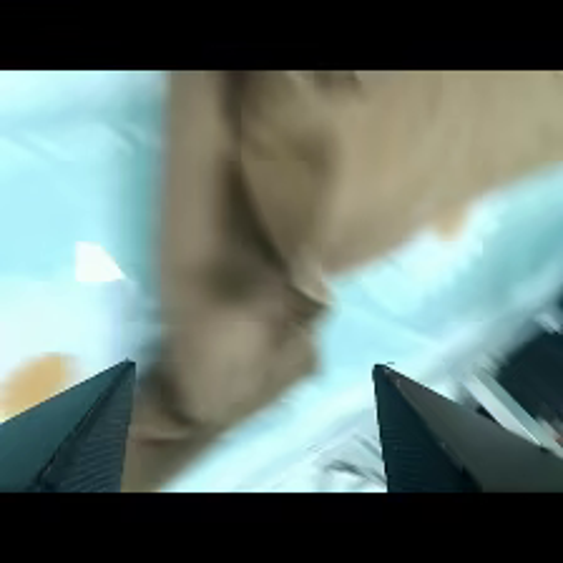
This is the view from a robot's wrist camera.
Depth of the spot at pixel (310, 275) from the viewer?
Roughly 36.9 cm.

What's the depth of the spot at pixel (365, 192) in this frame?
The depth is 36.3 cm.

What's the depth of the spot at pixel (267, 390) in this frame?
Depth: 40.5 cm.

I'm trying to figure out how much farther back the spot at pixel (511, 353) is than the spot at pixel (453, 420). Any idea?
I'd say 57.5 cm.

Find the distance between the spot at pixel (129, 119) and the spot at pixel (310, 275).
Roughly 16.7 cm.

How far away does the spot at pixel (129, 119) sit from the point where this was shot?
It's about 23.5 cm away.

